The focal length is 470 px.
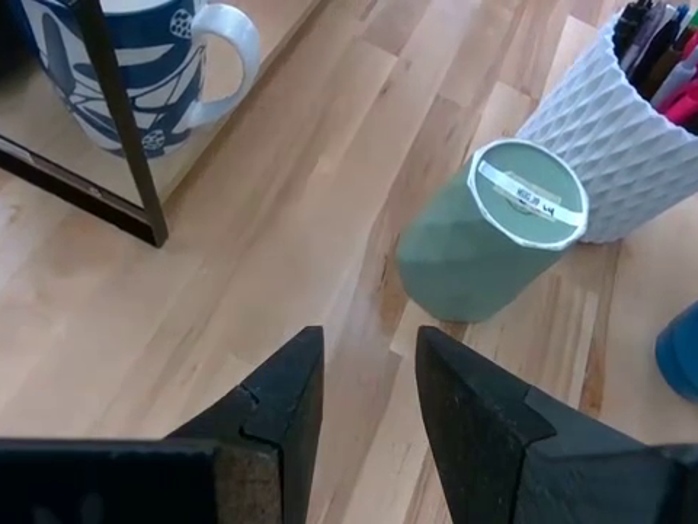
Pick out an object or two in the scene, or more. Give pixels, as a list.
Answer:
- patterned white mug [127, 66]

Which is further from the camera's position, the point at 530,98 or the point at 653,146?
the point at 530,98

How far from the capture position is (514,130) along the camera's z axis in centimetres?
41.3

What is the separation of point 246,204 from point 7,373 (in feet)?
0.560

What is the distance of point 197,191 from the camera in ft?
1.049

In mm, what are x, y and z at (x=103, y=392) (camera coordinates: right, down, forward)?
(-137, 73, 256)

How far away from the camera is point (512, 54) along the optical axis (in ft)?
1.491

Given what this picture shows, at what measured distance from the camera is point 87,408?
25.1cm

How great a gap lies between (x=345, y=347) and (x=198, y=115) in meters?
0.162

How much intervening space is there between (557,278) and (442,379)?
1.001ft

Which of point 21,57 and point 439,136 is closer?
point 21,57

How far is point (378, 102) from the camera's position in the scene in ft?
1.280

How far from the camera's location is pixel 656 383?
338 millimetres

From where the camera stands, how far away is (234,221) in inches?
12.47

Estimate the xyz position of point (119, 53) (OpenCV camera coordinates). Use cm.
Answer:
(-9.3, -8.4, 18.7)

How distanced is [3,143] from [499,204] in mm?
279

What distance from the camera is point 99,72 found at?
159 millimetres

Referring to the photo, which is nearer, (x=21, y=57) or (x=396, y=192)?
(x=21, y=57)
